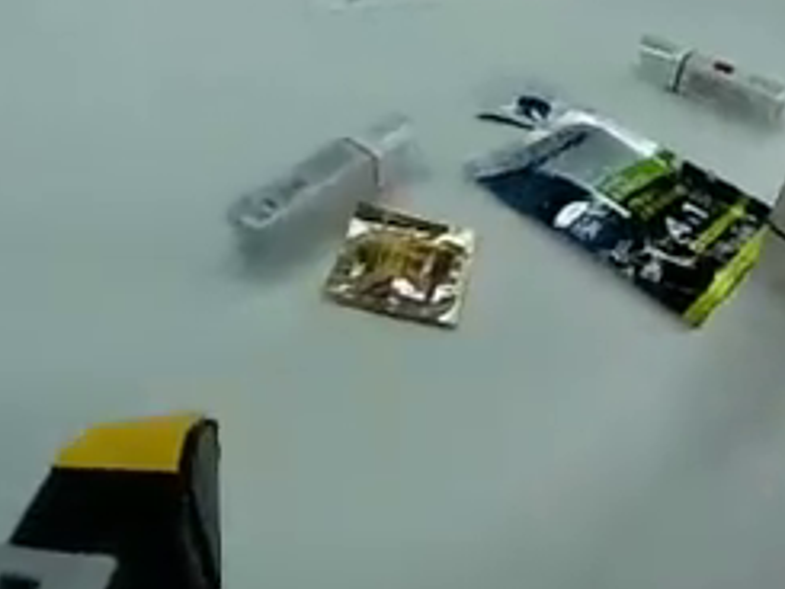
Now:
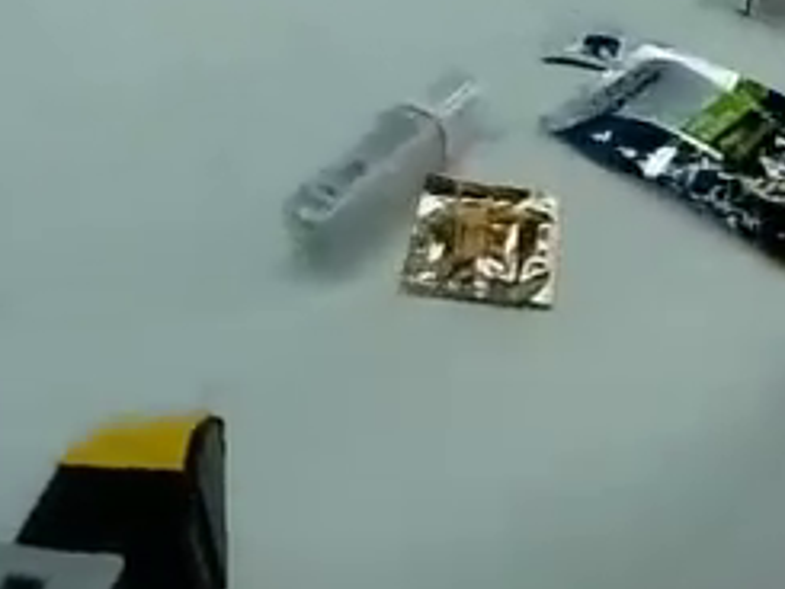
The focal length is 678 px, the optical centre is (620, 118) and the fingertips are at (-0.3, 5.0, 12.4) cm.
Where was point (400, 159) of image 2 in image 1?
[337, 180]
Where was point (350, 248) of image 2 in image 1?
[282, 254]
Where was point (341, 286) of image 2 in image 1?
[270, 290]
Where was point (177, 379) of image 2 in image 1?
[116, 356]
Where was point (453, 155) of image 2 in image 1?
[384, 186]
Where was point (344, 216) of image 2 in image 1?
[280, 225]
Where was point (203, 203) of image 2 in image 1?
[154, 203]
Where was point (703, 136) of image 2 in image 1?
[615, 195]
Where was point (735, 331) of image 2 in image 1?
[629, 371]
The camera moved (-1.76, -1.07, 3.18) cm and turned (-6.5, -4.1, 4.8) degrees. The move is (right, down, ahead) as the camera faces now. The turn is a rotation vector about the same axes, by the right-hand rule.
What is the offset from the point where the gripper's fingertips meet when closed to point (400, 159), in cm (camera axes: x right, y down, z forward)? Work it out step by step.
Same point in image 1: (337, 180)
Lens distortion: too large to triangulate
Depth ≈ 28.8 cm
Right of the camera ≈ -9.7 cm
Down from the camera ≈ 1.8 cm
Offset = (right, down, depth) − fingertips = (-9.7, 1.8, 28.8) − (-0.3, 5.0, 12.4) = (-9.4, -3.2, 16.4) cm
Between the fingers? no
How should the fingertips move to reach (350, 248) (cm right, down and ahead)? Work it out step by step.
Same point in image 1: (282, 254)
Lens distortion: too large to triangulate
Depth ≈ 27.2 cm
Right of the camera ≈ -11.6 cm
Down from the camera ≈ 5.6 cm
Offset = (right, down, depth) − fingertips = (-11.6, 5.6, 27.2) − (-0.3, 5.0, 12.4) = (-11.3, 0.6, 14.8) cm
Between the fingers? no
